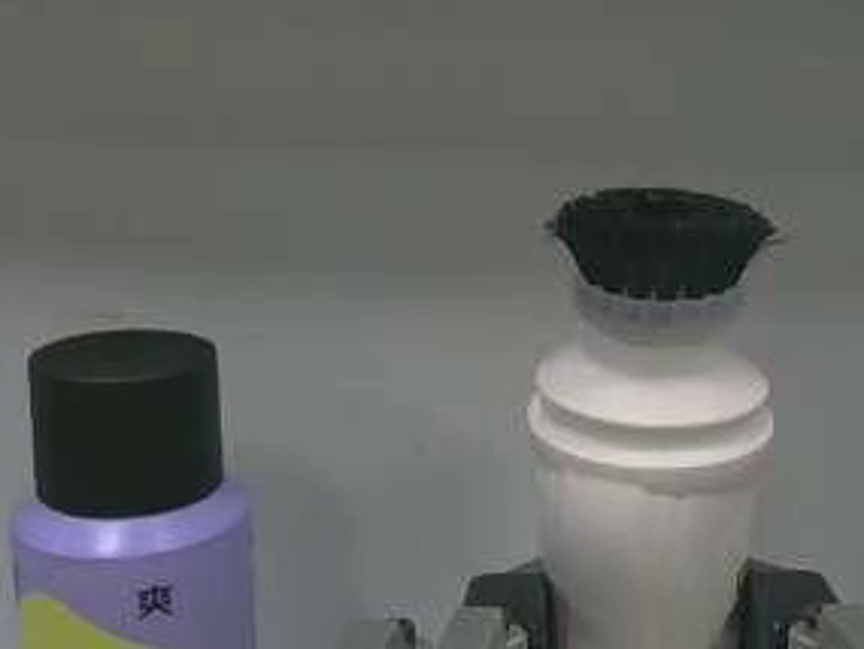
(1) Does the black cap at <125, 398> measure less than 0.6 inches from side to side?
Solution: No.
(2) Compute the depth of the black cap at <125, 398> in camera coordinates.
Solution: Roughly 8.4 inches.
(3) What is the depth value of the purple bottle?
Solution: Roughly 8.5 inches.
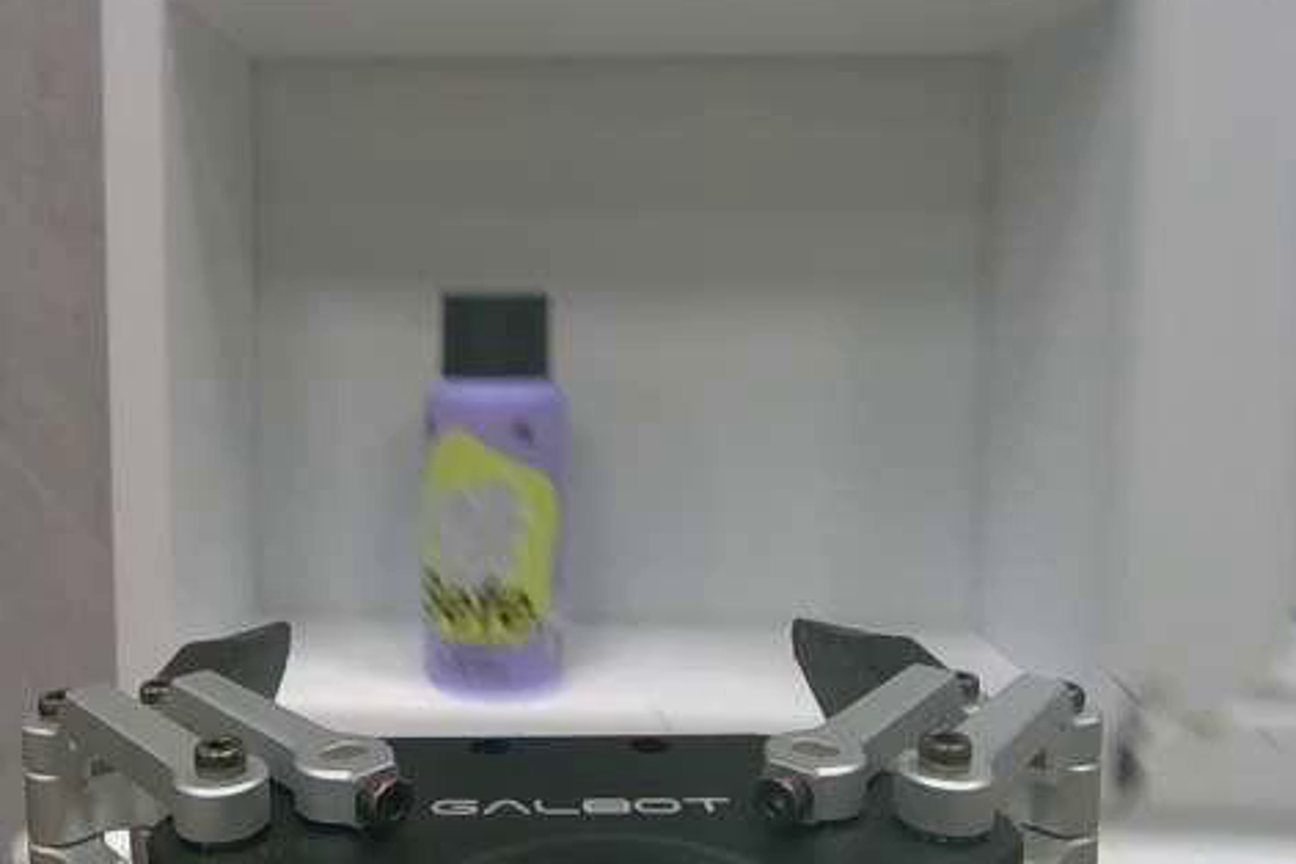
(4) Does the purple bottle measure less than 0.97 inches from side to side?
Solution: No.
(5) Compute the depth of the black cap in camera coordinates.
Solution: Roughly 12.8 inches.
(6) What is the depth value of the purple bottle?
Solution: Roughly 12.7 inches.
